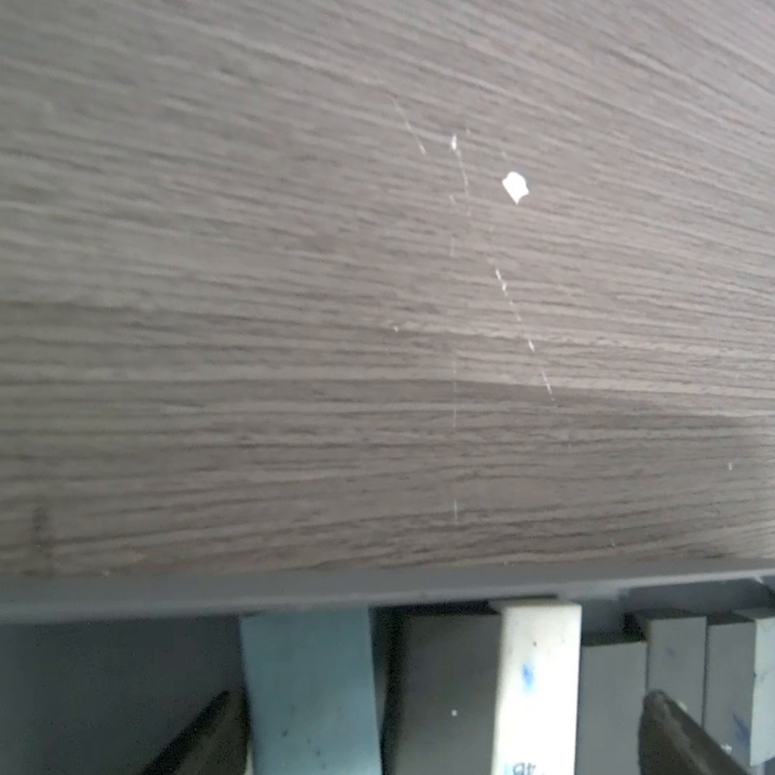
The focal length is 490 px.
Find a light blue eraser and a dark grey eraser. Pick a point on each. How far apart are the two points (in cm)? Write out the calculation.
Light blue eraser: pixel (309, 651), depth ~ 9.8 cm
Dark grey eraser: pixel (440, 720), depth ~ 10.9 cm
Offset across the image ~ 3.2 cm
Depth offset = 10.9 - 9.8 = 1.1 cm
Straight-line distance = sqrt(offset across the image**2 + depth offset**2) = sqrt(3.2**2 + 1.1**2) = 3.4 cm
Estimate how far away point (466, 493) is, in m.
0.123
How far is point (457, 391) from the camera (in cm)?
12.2
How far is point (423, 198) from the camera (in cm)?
11.8
